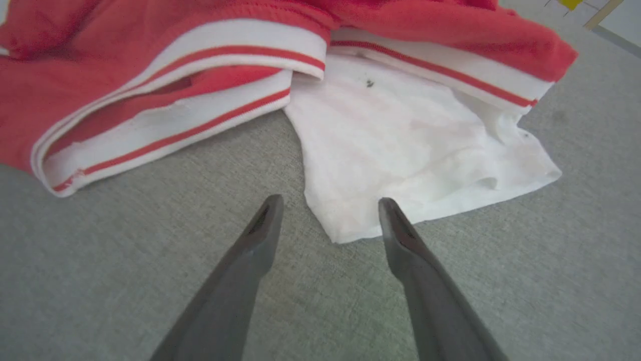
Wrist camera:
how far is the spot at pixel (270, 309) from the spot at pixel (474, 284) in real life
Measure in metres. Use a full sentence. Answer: Between the spot at pixel (474, 284) and the spot at pixel (270, 309), the distance is 0.086 m.
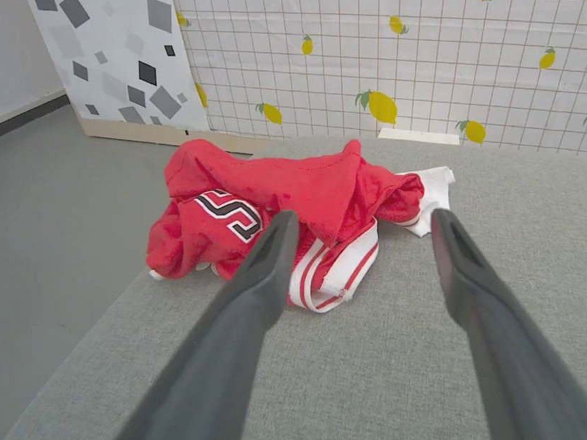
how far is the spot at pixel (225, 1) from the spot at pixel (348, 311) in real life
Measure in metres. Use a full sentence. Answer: Between the spot at pixel (348, 311) and the spot at pixel (225, 1), the distance is 0.957 m.
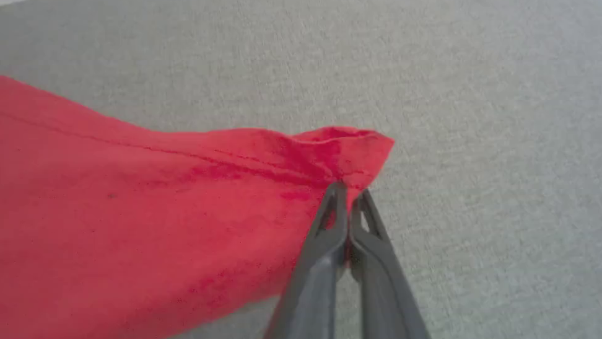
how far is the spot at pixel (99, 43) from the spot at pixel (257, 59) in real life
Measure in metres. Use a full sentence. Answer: Between the spot at pixel (257, 59) and the spot at pixel (99, 43), the distance is 0.111 m.
